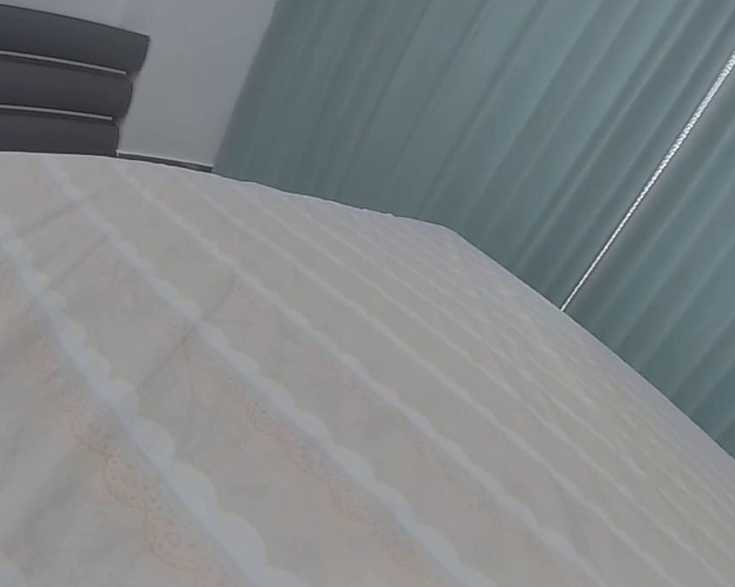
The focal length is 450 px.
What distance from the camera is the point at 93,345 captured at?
202mm

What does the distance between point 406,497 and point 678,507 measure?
0.34 meters

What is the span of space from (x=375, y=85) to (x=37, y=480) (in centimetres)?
171.2

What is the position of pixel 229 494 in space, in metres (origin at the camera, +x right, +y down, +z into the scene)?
(-0.056, 0.076, 0.159)

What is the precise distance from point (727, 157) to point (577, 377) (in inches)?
38.28

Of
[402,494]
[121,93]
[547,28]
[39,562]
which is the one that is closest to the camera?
[39,562]

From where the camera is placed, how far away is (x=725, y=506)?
17.38 inches

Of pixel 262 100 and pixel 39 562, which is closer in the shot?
pixel 39 562

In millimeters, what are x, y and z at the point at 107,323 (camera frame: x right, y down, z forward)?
(-136, 9, 222)

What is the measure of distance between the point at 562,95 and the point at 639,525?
131.1cm

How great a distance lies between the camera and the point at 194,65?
1.81m

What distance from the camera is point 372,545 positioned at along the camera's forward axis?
16.5 cm

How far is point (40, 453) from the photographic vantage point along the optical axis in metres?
0.14

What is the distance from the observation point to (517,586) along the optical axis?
0.17 m

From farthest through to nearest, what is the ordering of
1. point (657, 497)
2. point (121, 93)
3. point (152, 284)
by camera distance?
point (121, 93)
point (657, 497)
point (152, 284)

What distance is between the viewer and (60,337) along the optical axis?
0.20 meters

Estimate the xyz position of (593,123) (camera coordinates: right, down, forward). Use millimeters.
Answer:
(631, -523, 1230)

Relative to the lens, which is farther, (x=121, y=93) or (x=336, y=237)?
(x=121, y=93)

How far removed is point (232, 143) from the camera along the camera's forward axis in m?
2.05

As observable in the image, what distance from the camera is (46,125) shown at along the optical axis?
4.793ft

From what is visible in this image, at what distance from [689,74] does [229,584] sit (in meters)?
1.52

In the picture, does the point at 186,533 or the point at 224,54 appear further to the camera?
the point at 224,54

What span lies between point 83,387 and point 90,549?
0.08 metres
